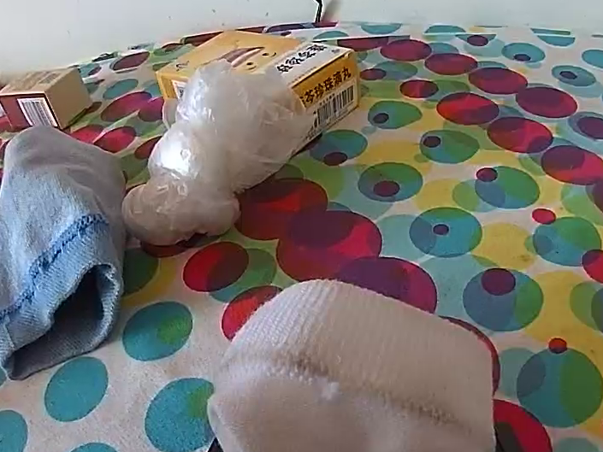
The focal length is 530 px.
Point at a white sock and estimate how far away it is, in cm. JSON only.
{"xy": [351, 402], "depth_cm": 9.1}
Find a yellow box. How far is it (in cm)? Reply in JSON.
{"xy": [317, 70], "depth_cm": 20.1}
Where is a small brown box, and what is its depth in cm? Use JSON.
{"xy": [51, 97], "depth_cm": 24.5}
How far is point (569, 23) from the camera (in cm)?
28.1
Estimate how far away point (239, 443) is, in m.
0.091
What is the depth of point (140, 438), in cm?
13.7
